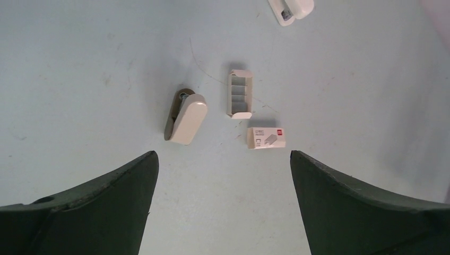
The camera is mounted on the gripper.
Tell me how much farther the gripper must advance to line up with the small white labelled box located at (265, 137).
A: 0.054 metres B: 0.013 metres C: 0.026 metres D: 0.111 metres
D: 0.111 metres
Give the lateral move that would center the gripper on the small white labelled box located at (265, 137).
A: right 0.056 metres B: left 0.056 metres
A: right 0.056 metres
